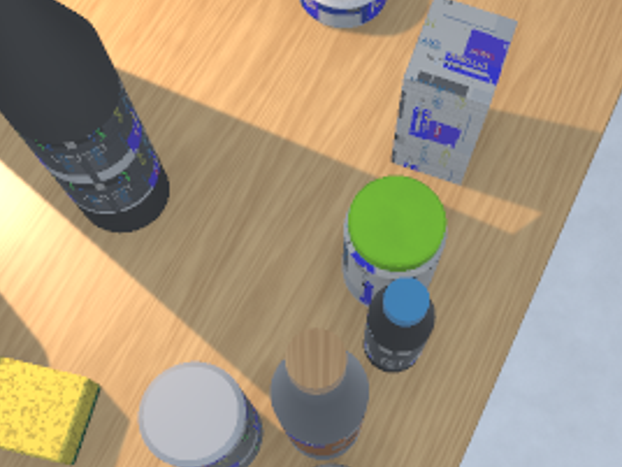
| how much farther the spot at pixel (613, 289) is than the bottle at pixel (319, 410) | 0.862 meters. |
| distance the can at pixel (200, 421) to the bottle at pixel (319, 410) | 0.091 meters. |
| lens-to-spot at pixel (567, 272) distance | 1.272 meters. |
| the can at pixel (200, 421) z distance from camera | 0.447 meters. |
